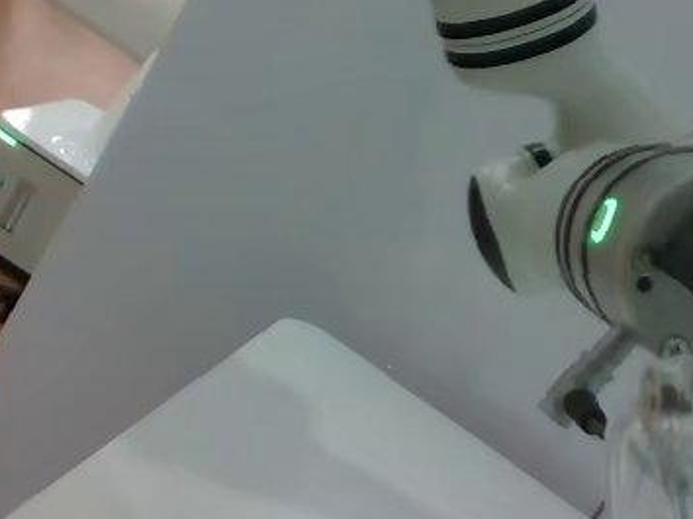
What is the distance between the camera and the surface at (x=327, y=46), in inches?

27.4

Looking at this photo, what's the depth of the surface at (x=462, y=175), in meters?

0.685

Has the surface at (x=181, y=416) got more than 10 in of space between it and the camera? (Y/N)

Y

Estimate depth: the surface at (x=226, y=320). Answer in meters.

0.751

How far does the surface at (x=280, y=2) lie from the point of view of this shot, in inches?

27.6

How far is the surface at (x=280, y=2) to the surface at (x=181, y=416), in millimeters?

284

